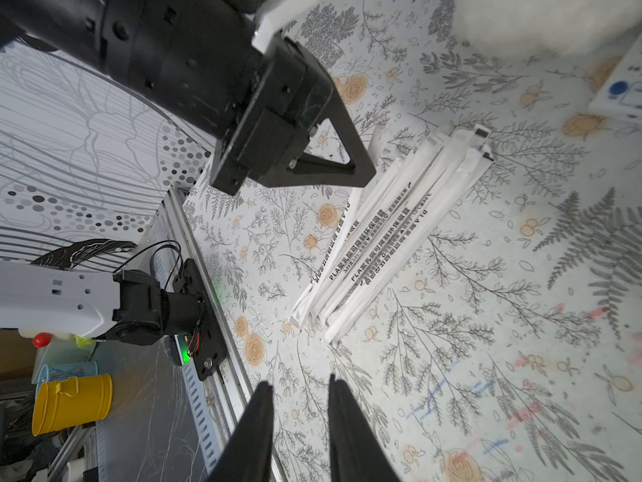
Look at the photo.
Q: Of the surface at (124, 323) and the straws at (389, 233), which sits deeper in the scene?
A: surface at (124, 323)
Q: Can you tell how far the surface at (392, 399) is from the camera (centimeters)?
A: 26.1
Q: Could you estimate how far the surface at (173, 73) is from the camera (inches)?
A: 4.5
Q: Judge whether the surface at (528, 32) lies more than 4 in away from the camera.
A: Yep.
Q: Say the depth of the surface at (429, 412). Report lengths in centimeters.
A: 24.3
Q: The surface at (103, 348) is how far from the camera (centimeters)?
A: 65.2
